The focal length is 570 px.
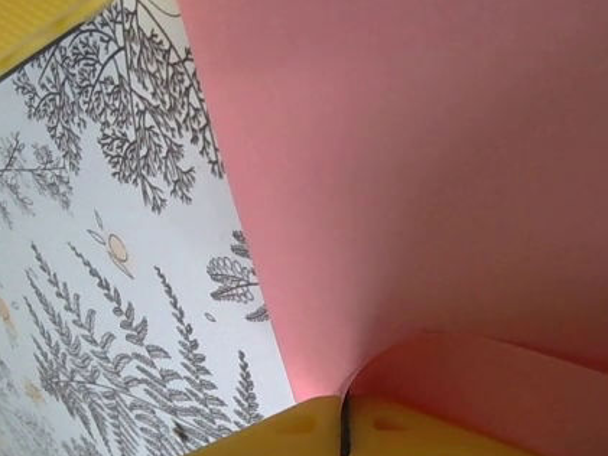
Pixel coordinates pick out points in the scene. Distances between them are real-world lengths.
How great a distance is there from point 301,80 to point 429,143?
0.02 metres

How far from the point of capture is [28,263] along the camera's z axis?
0.629ft

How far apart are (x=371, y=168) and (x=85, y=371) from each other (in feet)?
0.51

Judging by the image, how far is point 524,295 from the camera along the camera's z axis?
6.7cm

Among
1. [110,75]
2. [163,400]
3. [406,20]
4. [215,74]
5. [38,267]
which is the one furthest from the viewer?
[38,267]

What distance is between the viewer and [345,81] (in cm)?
7.3

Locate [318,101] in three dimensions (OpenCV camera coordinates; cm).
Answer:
(0.2, -1.7, 7.7)

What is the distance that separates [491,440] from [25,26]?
83 mm

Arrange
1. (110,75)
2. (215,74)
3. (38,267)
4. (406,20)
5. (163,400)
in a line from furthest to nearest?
(38,267)
(163,400)
(110,75)
(215,74)
(406,20)

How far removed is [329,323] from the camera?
0.10 metres

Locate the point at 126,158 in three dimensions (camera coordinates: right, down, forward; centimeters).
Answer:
(-3.7, -1.5, 12.0)

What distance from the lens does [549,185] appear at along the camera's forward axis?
6.0 cm

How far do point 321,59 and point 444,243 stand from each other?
0.095 feet

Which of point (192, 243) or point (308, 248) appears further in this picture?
point (192, 243)

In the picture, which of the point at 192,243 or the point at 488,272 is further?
the point at 192,243

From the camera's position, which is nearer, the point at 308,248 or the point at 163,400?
the point at 308,248

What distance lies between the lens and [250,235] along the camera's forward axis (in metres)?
0.10

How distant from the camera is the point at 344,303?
0.09 meters

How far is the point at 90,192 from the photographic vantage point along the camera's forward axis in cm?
13.9

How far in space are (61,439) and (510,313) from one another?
0.799ft

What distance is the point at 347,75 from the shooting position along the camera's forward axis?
0.07 metres

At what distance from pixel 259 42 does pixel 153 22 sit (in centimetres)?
2.6

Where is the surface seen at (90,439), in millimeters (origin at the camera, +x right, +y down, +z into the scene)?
(-82, 82, 225)
